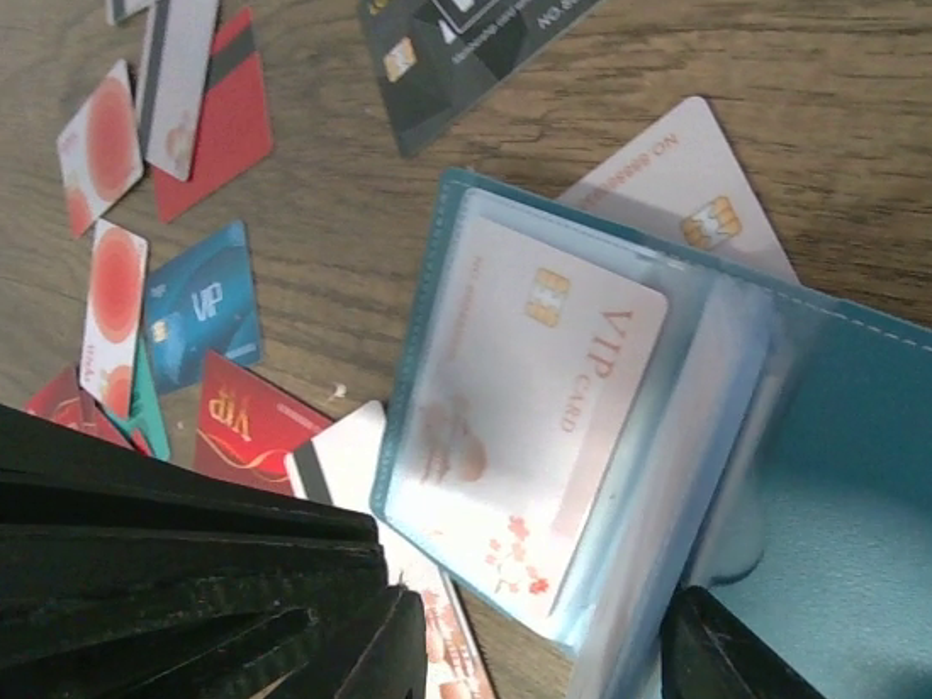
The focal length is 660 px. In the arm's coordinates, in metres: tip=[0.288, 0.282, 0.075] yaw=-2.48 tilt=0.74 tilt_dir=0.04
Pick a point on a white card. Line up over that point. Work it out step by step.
White card: pixel (676, 184)
Going straight down, the gripper lands at: (700, 541)
Error right in the picture ≈ -0.006 m
Error up in the picture ≈ 0.077 m
Picture right, in the arm's axes = (cos(yaw), sin(yaw)) = (cos(-2.48), sin(-2.48)) = (-0.789, -0.614)
Picture up, in the arm's axes = (-sin(yaw), cos(yaw)) = (0.614, -0.789)
Move = error right * picture right + error up * picture up = -0.006 * (-0.789, -0.614) + 0.077 * (0.614, -0.789) = (0.052, -0.057) m
Goal = tip + move = (0.288, 0.282) + (0.052, -0.057) = (0.340, 0.225) m
Distance to move = sqrt(0.052^2 + (-0.057)^2) = 0.077 m
Lined up before the move (within 0.02 m)? 0.077 >= 0.02, so no
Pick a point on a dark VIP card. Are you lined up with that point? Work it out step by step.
Dark VIP card: pixel (450, 39)
Going straight down, the gripper lands at: (700, 541)
Error right in the picture ≈ -0.072 m
Error up in the picture ≈ 0.126 m
Picture right, in the arm's axes = (cos(yaw), sin(yaw)) = (cos(-2.48), sin(-2.48)) = (-0.789, -0.614)
Picture up, in the arm's axes = (-sin(yaw), cos(yaw)) = (0.614, -0.789)
Move = error right * picture right + error up * picture up = -0.072 * (-0.789, -0.614) + 0.126 * (0.614, -0.789) = (0.134, -0.055) m
Goal = tip + move = (0.288, 0.282) + (0.134, -0.055) = (0.422, 0.227) m
Distance to move = sqrt(0.134^2 + (-0.055)^2) = 0.145 m
Lined up (within 0.02 m)? 0.145 >= 0.02, so no
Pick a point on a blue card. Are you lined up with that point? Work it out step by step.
Blue card: pixel (201, 294)
Going straight down, the gripper lands at: (700, 541)
Error right in the picture ≈ -0.209 m
Error up in the picture ≈ 0.067 m
Picture right, in the arm's axes = (cos(yaw), sin(yaw)) = (cos(-2.48), sin(-2.48)) = (-0.789, -0.614)
Picture up, in the arm's axes = (-sin(yaw), cos(yaw)) = (0.614, -0.789)
Move = error right * picture right + error up * picture up = -0.209 * (-0.789, -0.614) + 0.067 * (0.614, -0.789) = (0.206, 0.075) m
Goal = tip + move = (0.288, 0.282) + (0.206, 0.075) = (0.494, 0.357) m
Distance to move = sqrt(0.206^2 + 0.075^2) = 0.219 m
Lined up (within 0.02 m)? 0.219 >= 0.02, so no
